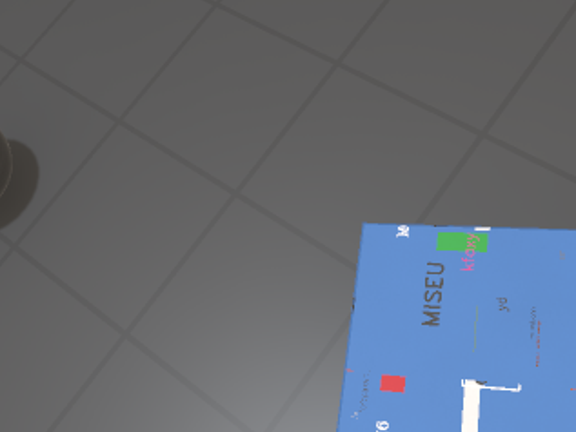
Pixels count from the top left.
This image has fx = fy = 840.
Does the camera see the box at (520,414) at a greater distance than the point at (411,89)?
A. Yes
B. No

B

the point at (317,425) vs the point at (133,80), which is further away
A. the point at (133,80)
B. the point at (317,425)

A

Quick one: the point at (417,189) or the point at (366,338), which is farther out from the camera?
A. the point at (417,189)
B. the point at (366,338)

A

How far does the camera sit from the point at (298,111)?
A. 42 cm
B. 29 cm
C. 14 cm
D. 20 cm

B

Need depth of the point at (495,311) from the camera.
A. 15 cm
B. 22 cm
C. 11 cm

B

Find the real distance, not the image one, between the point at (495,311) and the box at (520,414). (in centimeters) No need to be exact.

3 cm

